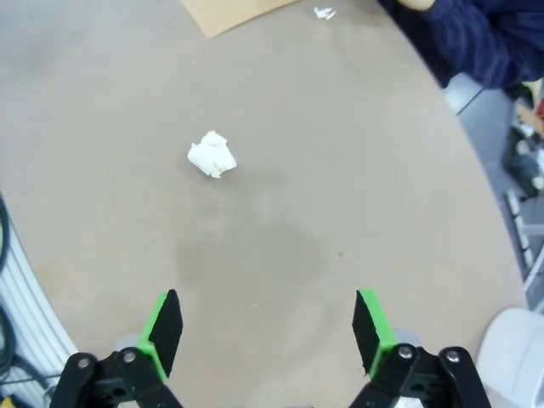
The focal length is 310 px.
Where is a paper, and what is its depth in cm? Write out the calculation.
Location: (210, 155)
Edge pixels: (201, 141), (223, 171)
Size in the image = √((223 − 201)² + (171 − 141)²) = 37 px
Real size ≈ 4.1 cm
Distance = focal length × real size / size in the image = 310 × 4.1 / 37 = 34.4 cm
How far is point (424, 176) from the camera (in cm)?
36.2
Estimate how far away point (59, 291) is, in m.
0.305
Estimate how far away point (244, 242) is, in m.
0.333
